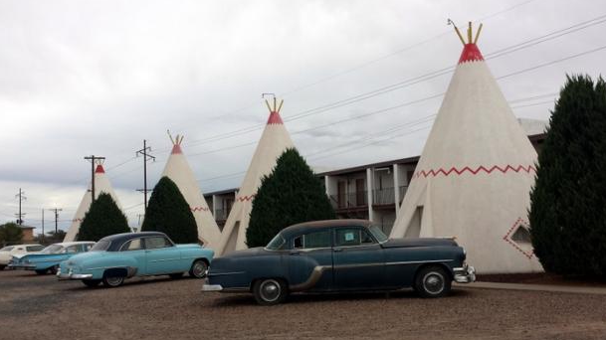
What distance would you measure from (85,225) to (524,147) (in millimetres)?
23057

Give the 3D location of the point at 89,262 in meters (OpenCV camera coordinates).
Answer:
(-5.25, 2.28, 15.89)

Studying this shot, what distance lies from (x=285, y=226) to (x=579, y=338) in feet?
39.9

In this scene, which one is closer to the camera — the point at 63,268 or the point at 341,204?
the point at 63,268

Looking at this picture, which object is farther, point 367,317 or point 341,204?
point 341,204

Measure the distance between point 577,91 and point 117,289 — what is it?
1126cm

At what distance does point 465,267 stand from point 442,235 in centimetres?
599

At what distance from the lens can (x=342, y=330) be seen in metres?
7.73

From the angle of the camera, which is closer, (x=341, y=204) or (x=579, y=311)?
(x=579, y=311)

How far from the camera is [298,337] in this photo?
24.3 feet

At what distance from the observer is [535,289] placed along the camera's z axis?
11.6 meters

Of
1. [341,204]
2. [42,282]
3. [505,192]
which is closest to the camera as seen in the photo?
[505,192]

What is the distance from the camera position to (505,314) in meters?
8.46

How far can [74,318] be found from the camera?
10291mm

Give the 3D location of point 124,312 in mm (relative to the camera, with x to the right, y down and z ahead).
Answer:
(-2971, 2383, 10788)

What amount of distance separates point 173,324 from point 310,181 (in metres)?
10.2

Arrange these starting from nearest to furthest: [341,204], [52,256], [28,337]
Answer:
1. [28,337]
2. [52,256]
3. [341,204]

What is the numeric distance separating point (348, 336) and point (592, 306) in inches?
156

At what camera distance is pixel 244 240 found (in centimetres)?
2485

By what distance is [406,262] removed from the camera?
10.4m

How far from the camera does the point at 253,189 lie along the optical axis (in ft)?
84.5

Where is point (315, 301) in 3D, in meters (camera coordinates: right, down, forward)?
(0.22, 2.22, 10.85)

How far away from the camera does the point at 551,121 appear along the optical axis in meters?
13.1
